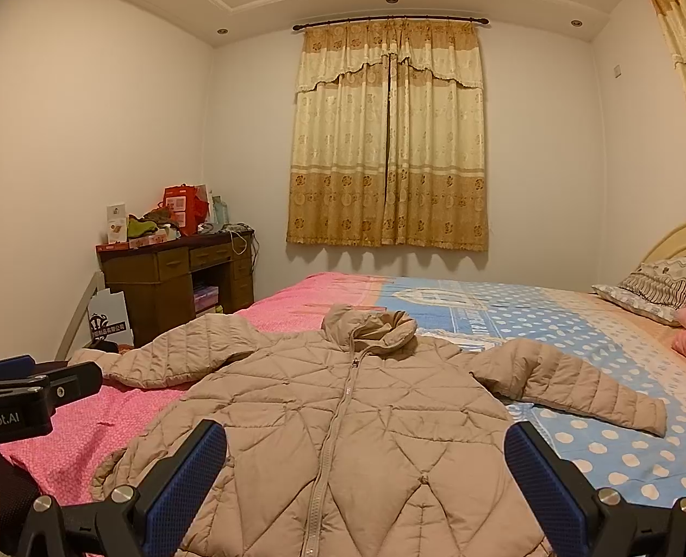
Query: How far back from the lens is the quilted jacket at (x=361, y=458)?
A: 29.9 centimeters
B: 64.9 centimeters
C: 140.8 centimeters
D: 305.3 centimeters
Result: A
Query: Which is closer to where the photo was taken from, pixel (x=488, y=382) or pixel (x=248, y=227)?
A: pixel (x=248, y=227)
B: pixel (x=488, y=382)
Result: B
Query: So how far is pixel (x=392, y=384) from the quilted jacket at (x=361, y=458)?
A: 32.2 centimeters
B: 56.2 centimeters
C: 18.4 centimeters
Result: C
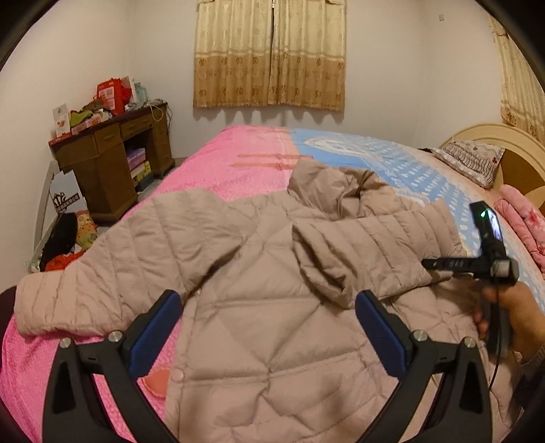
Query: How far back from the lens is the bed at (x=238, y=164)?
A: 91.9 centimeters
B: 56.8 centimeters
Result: B
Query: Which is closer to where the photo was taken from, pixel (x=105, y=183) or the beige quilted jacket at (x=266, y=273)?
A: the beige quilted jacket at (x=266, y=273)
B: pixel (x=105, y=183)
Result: A
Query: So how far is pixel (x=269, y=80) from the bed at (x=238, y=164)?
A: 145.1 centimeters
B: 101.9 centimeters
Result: A
